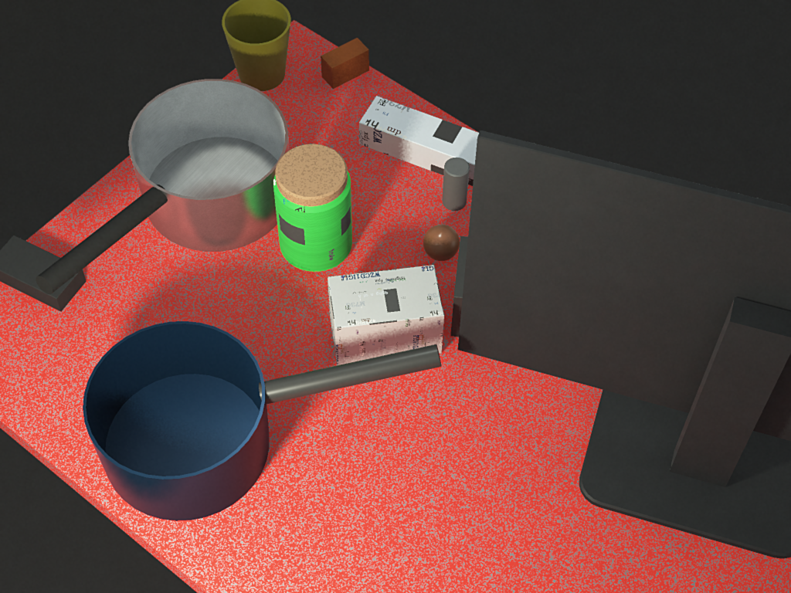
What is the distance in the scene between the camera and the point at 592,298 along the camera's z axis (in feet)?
3.81

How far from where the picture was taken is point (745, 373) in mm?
1133

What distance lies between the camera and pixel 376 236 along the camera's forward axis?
4.838 feet

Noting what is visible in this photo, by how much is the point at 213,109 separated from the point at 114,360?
0.36 m

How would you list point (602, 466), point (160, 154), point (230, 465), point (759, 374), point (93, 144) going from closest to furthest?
point (759, 374), point (230, 465), point (602, 466), point (160, 154), point (93, 144)

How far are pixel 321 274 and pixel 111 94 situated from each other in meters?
1.33

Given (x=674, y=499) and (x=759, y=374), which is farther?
(x=674, y=499)

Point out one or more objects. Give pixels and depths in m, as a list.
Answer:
- jar (314, 207): 1.354 m
- pot (196, 161): 1.527 m

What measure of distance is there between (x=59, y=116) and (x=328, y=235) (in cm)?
137.2

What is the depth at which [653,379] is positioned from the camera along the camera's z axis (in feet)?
4.04

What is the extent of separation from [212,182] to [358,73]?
0.771ft

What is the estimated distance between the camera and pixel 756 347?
1.10 meters

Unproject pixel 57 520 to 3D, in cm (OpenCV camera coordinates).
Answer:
(-53.7, 35.6, 212.4)

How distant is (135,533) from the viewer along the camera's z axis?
1.28m

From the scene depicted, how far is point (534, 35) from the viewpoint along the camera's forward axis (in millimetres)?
2736

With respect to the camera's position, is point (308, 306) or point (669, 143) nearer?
point (308, 306)

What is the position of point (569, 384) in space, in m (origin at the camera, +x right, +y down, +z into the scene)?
(0.179, 0.090, 1.372)

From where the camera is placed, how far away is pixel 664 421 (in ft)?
4.39
